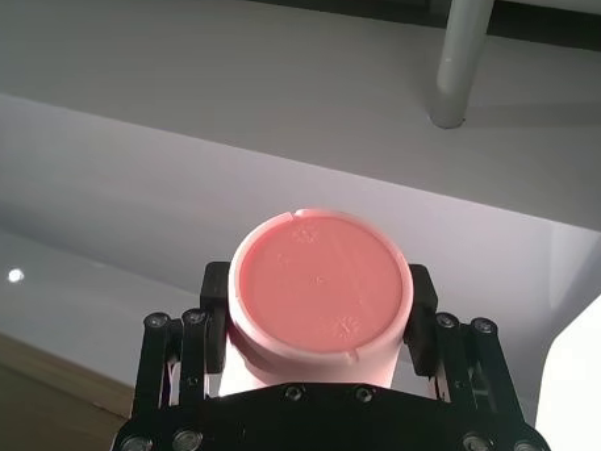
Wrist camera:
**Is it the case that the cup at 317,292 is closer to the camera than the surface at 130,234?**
yes

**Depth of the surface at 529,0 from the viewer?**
0.804m

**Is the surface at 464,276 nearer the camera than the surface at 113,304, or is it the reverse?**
the surface at 464,276

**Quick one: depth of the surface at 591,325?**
0.625m

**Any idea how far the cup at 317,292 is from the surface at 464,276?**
0.664m

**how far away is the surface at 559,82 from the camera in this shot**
0.789m

